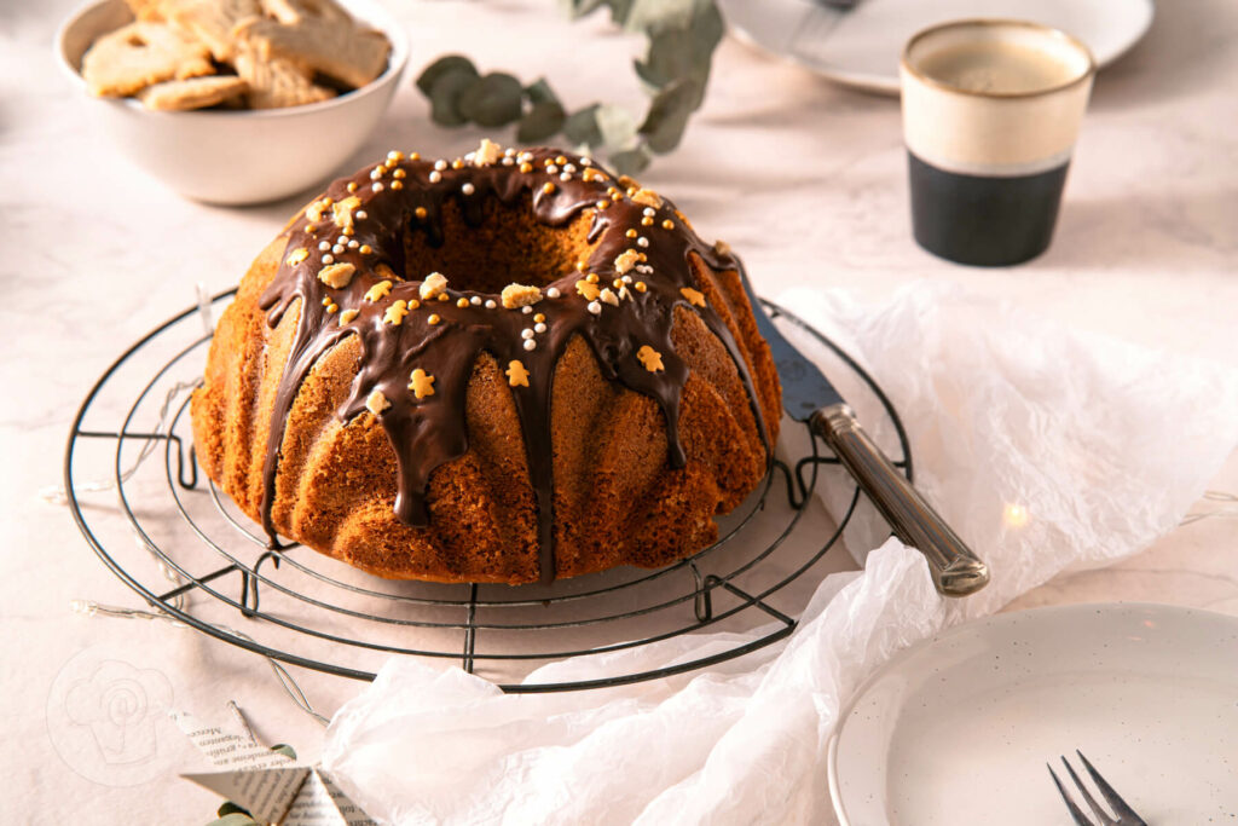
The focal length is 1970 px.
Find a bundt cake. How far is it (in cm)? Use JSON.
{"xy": [489, 374], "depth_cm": 67.7}
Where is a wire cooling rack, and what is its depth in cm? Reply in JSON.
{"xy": [417, 619], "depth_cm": 71.7}
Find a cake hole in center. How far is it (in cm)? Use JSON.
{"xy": [498, 248], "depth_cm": 76.9}
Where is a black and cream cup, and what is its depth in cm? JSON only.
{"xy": [990, 134], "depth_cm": 87.7}
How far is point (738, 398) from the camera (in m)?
0.73
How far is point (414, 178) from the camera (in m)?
0.76
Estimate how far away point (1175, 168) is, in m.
1.01
